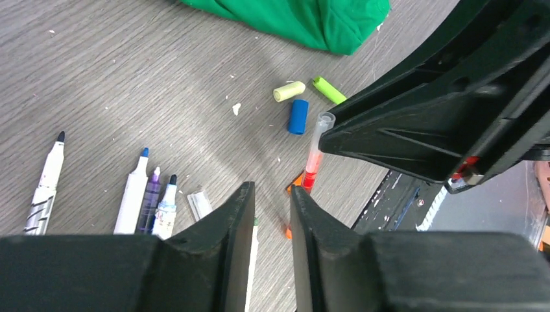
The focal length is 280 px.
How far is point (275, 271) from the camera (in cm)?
26.8
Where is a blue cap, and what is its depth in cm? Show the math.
Pixel: (298, 114)
Edges: (296, 134), (300, 99)
Span in the image = sqrt((300 - 296)^2 + (134 - 99)^2) = 35 px
Actual span ≈ 3.3 cm
Distance = focal length * actual span / span in the image = 280 * 3.3 / 35 = 26.4 cm
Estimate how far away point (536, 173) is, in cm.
66.9
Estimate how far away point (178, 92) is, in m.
0.214
